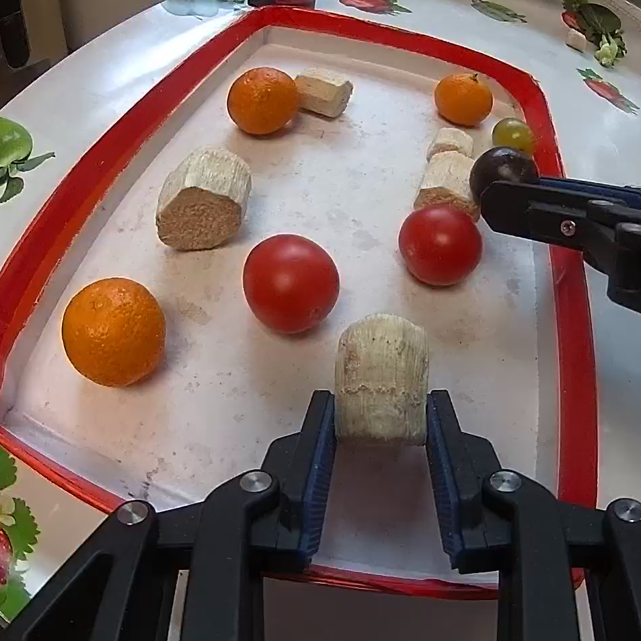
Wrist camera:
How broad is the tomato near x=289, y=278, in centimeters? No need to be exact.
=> Roughly 3 centimeters.
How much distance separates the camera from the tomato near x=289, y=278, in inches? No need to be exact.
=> Approximately 5 inches.
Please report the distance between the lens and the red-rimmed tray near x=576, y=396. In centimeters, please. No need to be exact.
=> Roughly 13 centimeters from the viewpoint.
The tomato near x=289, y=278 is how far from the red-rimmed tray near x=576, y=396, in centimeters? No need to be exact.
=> Roughly 10 centimeters.
